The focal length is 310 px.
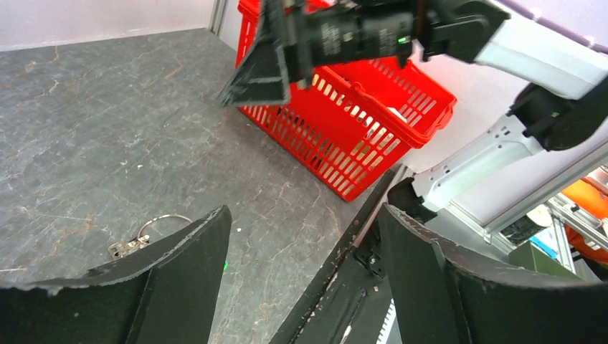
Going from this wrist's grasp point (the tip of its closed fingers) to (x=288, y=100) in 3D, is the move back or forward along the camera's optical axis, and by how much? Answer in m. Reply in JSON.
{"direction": "forward", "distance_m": 0.156}

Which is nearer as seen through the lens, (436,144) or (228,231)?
(228,231)

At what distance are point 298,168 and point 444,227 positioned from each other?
406 millimetres

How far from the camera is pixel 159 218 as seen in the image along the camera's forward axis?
1.586 feet

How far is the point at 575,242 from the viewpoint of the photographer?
46.09 inches

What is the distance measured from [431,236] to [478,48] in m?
0.297

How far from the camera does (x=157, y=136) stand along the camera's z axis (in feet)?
1.932

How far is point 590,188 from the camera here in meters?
1.324

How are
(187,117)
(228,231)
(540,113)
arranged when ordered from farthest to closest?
(187,117) → (540,113) → (228,231)

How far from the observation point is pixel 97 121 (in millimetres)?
553

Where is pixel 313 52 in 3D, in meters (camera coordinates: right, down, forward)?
(0.005, -0.123, 0.316)

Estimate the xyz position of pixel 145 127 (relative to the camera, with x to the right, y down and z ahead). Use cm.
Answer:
(-31.4, -8.8, 59.2)

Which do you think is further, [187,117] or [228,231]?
[187,117]

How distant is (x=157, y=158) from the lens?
557 mm

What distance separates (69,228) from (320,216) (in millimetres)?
410

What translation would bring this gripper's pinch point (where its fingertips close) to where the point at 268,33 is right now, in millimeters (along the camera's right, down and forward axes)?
(-35, -146, 131)

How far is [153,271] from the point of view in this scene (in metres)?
0.074

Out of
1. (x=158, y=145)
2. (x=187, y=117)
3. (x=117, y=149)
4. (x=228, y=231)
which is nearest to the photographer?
(x=228, y=231)

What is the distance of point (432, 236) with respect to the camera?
4.05 inches

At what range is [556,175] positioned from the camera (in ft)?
2.346

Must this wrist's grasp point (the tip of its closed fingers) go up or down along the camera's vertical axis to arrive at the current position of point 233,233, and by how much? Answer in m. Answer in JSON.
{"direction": "down", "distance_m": 0.085}

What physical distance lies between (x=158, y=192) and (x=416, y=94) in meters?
0.619

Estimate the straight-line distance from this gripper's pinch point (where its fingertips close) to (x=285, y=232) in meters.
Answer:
0.431

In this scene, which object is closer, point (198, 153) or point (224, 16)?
point (198, 153)

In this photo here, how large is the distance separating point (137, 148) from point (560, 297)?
61.5 centimetres

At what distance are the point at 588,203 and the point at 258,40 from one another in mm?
1533

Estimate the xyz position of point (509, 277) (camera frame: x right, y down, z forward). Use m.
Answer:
(0.042, 0.022, 0.065)
